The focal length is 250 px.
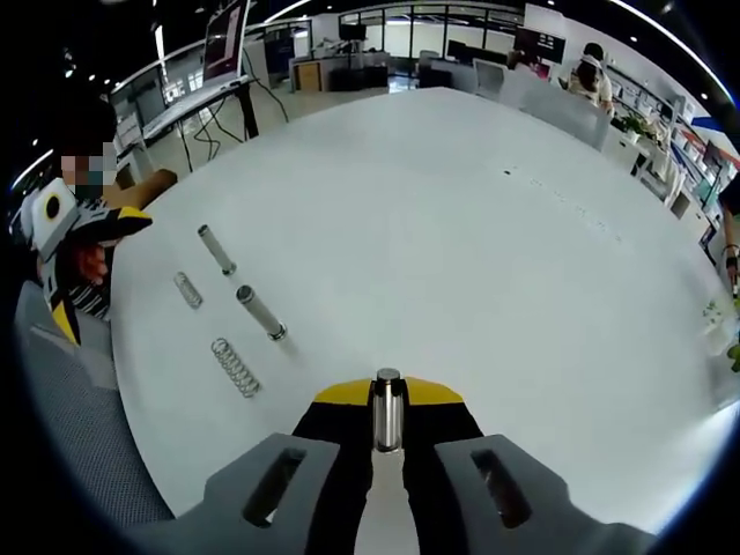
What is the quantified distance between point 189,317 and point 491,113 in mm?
843

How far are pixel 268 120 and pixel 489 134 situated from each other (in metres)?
2.915

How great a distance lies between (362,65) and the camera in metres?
2.972

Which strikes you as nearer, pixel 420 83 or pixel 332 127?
pixel 332 127

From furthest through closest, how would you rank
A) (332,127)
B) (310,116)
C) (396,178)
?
(310,116), (332,127), (396,178)

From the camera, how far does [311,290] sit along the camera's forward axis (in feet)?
0.658

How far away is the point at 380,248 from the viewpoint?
0.229 m

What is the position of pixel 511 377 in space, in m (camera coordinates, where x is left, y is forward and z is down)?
(-0.097, 0.150, 0.076)

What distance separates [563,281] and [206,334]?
1.138 feet

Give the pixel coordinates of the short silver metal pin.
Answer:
(387,409)

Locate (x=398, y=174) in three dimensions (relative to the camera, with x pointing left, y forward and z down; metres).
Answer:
(-0.025, 0.313, -0.136)

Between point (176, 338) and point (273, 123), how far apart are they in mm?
2982

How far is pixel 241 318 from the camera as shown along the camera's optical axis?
0.602 ft

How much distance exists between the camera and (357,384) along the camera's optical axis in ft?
0.330

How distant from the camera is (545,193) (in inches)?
11.82

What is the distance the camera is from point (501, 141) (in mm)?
421

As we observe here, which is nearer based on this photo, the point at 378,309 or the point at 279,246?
the point at 378,309

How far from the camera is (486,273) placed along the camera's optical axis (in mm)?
209
